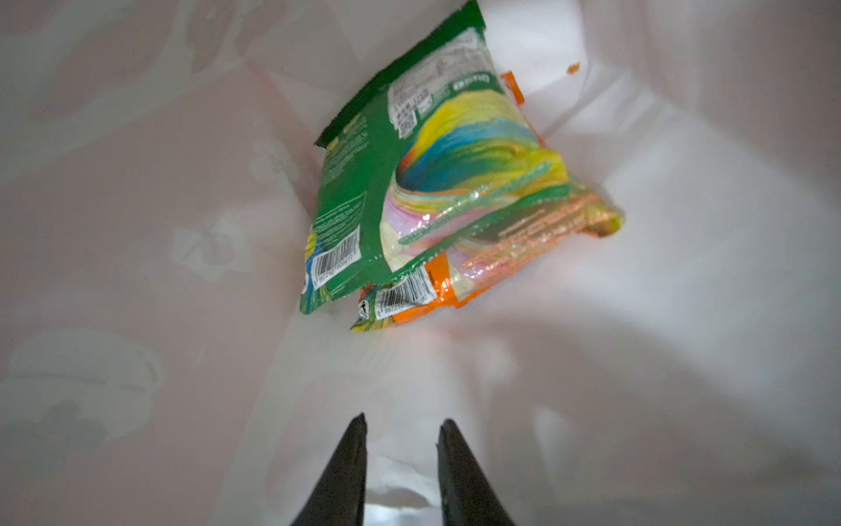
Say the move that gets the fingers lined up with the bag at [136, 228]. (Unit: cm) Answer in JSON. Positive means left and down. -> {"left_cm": 11.7, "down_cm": -4.2}
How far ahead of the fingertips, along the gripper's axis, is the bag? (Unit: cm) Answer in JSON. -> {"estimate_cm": 6.3}
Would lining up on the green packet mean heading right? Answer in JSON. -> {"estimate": false}
